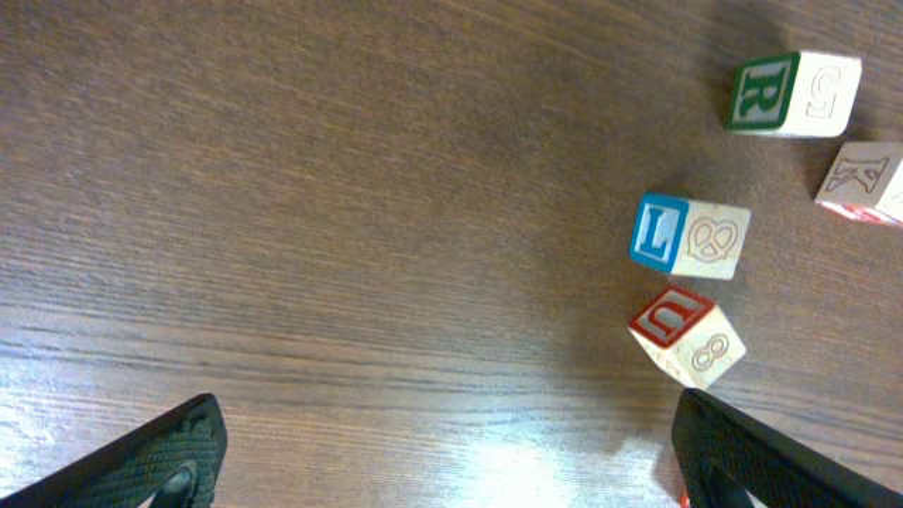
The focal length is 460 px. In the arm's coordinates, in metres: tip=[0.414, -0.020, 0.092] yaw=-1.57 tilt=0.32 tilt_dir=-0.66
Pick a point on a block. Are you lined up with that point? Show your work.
Block: pixel (795, 86)
Going straight down, the gripper lands at: (402, 288)
Error right in the image ≈ 0.148 m
Error up in the image ≈ 0.082 m
Image right, in the arm's axes = (cos(yaw), sin(yaw)) = (cos(-1.57), sin(-1.57)) = (0.001, -1.000)
Image up, in the arm's axes = (-sin(yaw), cos(yaw)) = (1.000, 0.001)
Move = error right * image right + error up * image up = 0.148 * (0.001, -1.000) + 0.082 * (1.000, 0.001) = (0.082, -0.148) m
Target = tip + move = (0.414, -0.020) + (0.082, -0.148) = (0.496, -0.168) m
Distance to move = sqrt(0.082^2 + (-0.148)^2) = 0.169 m
Lined up (within 0.02 m)? 0.169 >= 0.02, so no
